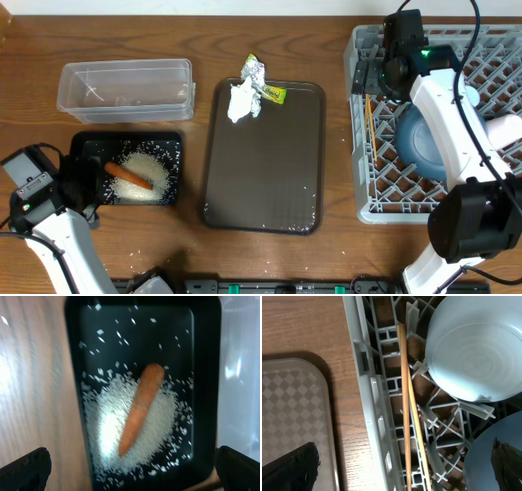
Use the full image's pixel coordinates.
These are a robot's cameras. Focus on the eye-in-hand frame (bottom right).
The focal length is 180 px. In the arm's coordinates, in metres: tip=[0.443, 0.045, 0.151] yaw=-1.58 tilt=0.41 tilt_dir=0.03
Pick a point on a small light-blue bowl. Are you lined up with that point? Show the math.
Small light-blue bowl: at (489, 345)
Where the gripper would land: (403, 418)
Gap right in the picture ≈ 0.070 m
Gap up in the picture ≈ 0.073 m
Picture right, in the arm's axes = (cos(yaw), sin(yaw)) = (cos(-1.58), sin(-1.58)) = (-0.009, -1.000)
Picture up, in the arm's axes = (-sin(yaw), cos(yaw)) = (1.000, -0.009)
Move = gap right × picture right + gap up × picture up = 0.070 × (-0.009, -1.000) + 0.073 × (1.000, -0.009) = (0.072, -0.071) m
Target = tip + move = (0.443, 0.045) + (0.072, -0.071) = (0.515, -0.026) m
Distance to move = √(0.072² + (-0.071)²) = 0.101 m
Lined up (within 0.02 m)? 0.101 ≥ 0.02, so no
